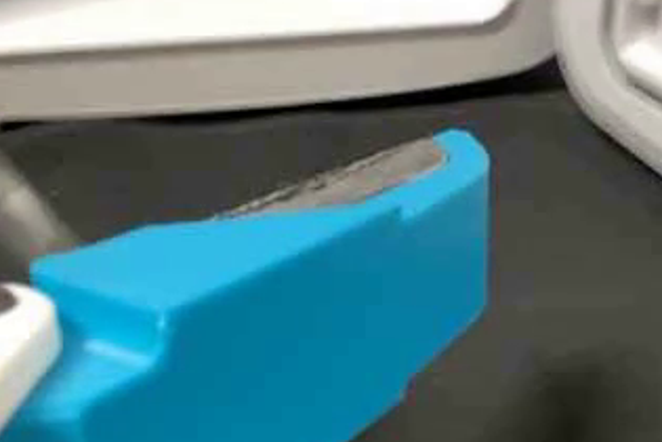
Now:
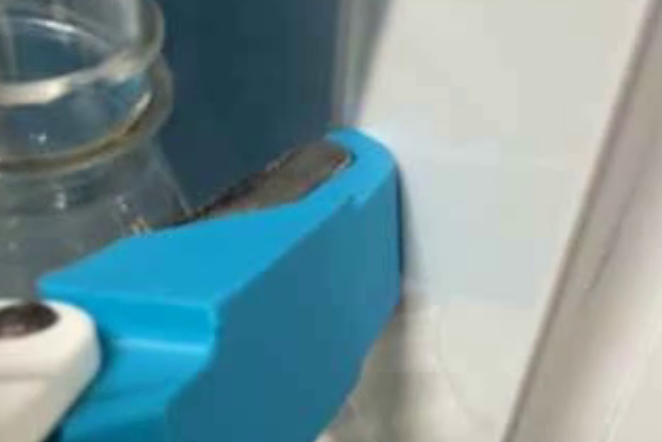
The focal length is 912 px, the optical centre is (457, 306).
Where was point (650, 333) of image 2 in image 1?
out of view
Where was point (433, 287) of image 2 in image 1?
out of view
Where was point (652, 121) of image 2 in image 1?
out of view
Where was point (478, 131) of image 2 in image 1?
out of view
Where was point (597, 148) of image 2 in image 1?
out of view
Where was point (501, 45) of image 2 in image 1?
out of view
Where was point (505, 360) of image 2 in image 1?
out of view
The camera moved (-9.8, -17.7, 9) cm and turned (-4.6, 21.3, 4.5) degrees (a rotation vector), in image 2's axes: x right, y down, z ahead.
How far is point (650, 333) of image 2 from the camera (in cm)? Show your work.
Match in image 1: out of view, so can't triangulate
Estimated depth ≈ 13.2 cm
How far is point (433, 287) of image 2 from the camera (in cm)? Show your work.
Match in image 1: out of view, so can't triangulate
Estimated depth ≈ 16.0 cm
